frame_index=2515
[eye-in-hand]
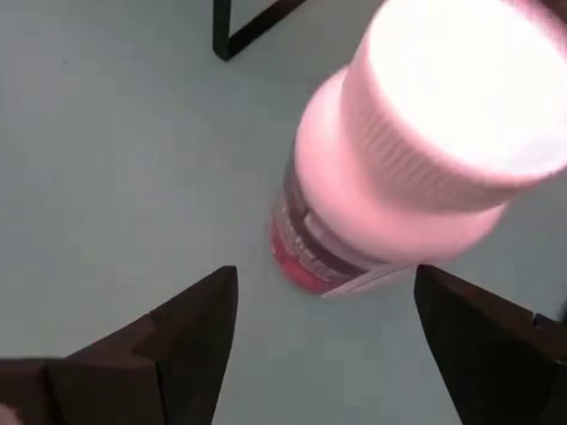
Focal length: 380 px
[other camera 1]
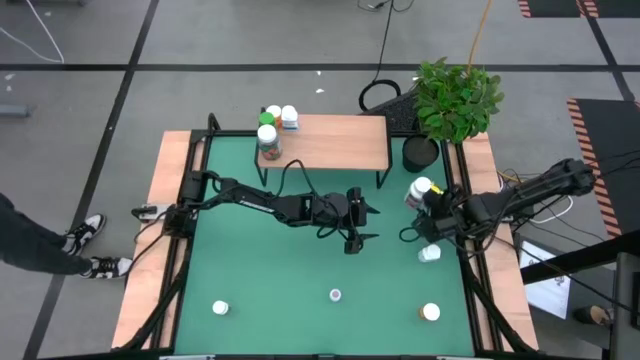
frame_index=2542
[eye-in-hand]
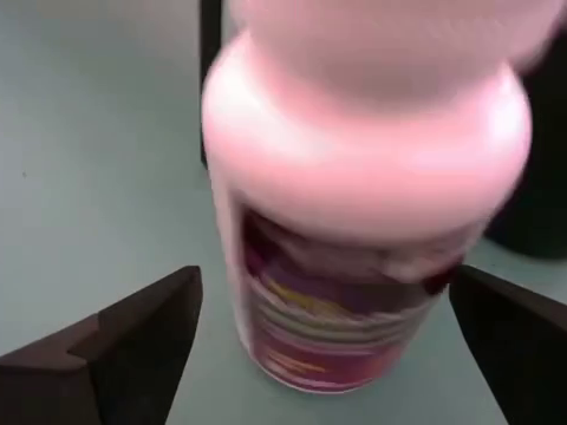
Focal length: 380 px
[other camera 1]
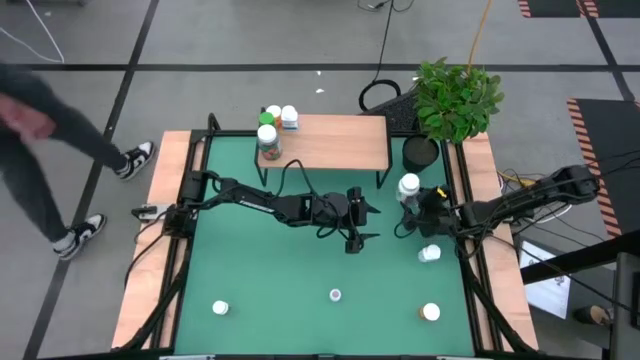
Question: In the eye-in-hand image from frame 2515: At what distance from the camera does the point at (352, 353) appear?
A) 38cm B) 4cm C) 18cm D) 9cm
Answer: C) 18cm

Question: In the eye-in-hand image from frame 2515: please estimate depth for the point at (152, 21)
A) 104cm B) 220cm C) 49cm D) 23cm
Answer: D) 23cm

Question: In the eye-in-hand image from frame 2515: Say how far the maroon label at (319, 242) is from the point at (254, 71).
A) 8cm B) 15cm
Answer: B) 15cm

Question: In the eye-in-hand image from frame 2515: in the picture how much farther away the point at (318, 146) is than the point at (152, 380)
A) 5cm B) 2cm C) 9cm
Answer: A) 5cm

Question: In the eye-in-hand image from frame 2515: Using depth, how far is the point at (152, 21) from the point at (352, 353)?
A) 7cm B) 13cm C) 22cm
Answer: C) 22cm

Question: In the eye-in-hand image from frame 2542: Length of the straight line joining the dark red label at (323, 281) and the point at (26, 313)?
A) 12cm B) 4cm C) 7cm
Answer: A) 12cm

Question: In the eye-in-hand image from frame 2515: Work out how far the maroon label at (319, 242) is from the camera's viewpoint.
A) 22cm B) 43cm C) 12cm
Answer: C) 12cm

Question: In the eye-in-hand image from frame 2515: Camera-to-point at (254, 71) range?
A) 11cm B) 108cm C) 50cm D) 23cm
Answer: D) 23cm

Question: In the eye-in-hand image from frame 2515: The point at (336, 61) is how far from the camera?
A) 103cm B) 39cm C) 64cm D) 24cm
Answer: D) 24cm

